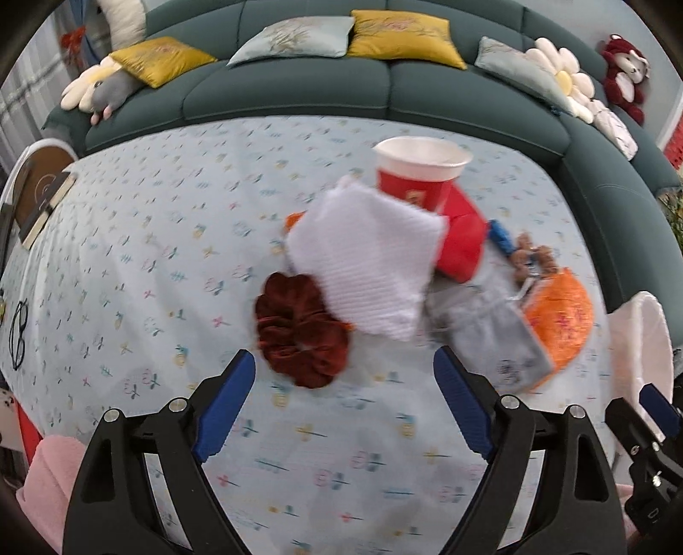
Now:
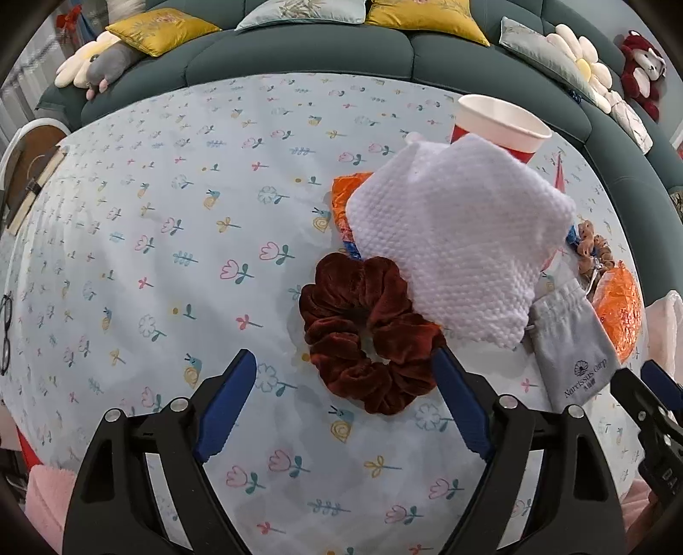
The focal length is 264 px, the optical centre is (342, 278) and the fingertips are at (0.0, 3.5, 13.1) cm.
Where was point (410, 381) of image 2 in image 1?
[324, 363]
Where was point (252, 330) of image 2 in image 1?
[223, 327]
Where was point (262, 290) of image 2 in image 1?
[232, 299]
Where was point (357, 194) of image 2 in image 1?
[293, 229]
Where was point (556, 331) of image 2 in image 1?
[475, 332]
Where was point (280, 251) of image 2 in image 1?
[246, 271]
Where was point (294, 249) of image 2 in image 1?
[256, 270]
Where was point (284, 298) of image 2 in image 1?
[247, 305]
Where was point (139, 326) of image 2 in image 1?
[144, 325]
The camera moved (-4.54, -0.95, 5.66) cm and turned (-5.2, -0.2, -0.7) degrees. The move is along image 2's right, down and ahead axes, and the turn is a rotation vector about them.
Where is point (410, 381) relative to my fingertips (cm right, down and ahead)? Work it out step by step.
In image 1: (324, 363)
Lens distortion: small
Corrected for the turn = (324, 363) rotated by (5.2, 0.2, 0.7) degrees = (324, 337)
Shift in x = 324 - 410 = -86 px
Pixels from centre = 324 - 342 = -18 px
Depth = (focal length · move right - pixels from centre · move ahead) / shift = (264 · (-4.54) - (-18) · 5.66) / (-86) = (-1198.56 - (-101.88)) / (-86) = -1096.68 / (-86) = 12.8 cm
Right of the camera ≈ 3.6 cm
Down from the camera ≈ 5.5 cm
Offset = (right, down, depth) - fingertips = (3.6, 5.5, 12.8) - (0.0, 3.5, 13.1) = (3.6, 2.0, -0.3) cm
If I closed now, would that point be between the fingertips? no
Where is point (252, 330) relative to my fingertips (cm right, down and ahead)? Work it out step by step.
In image 1: (223, 327)
Lens distortion: too large to triangulate
Estimated depth ≈ 15.2 cm
Right of the camera ≈ -5.5 cm
Down from the camera ≈ 3.2 cm
Offset = (right, down, depth) - fingertips = (-5.5, 3.2, 15.2) - (0.0, 3.5, 13.1) = (-5.5, -0.3, 2.1) cm
If I closed now, would that point be between the fingertips? no
